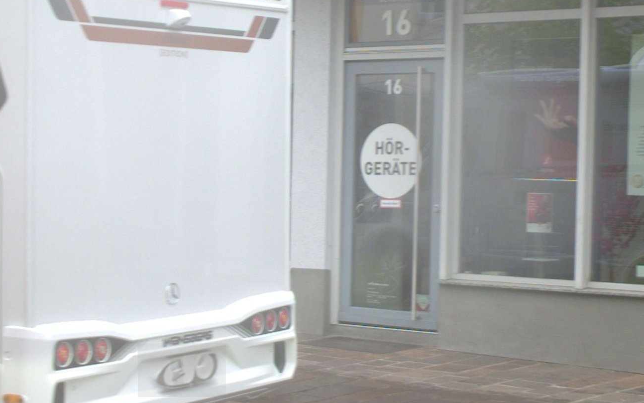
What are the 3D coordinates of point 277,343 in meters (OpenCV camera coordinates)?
(-0.22, 0.70, 8.46)

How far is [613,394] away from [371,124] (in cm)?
347

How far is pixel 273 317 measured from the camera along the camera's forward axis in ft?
27.9

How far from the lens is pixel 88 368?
24.0 feet

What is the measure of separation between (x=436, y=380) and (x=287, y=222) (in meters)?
3.59

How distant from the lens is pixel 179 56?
7848 millimetres

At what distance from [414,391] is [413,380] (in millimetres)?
349

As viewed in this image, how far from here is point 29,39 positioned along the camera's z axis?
734 cm

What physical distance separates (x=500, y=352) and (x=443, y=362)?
0.53 meters

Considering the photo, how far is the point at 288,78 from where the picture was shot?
8.67 meters

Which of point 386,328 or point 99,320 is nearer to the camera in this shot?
point 99,320

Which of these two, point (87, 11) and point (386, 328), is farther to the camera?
point (386, 328)

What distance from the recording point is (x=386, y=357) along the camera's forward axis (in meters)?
13.0

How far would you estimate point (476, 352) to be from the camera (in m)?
13.1

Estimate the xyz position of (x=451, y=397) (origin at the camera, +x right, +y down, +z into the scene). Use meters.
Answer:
(0.84, 1.27, 11.13)

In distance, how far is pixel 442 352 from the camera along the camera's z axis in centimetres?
1316

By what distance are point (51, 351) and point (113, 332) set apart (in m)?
0.28

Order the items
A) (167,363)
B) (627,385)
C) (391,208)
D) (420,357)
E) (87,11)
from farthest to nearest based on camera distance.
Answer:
(391,208) → (420,357) → (627,385) → (167,363) → (87,11)

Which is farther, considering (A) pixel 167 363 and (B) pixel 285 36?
(B) pixel 285 36

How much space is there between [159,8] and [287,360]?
1971 millimetres

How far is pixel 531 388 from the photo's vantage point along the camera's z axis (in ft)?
38.9

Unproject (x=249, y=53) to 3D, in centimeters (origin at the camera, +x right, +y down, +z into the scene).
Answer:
(-36, -72, 836)

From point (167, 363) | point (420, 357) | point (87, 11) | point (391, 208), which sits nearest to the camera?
point (87, 11)
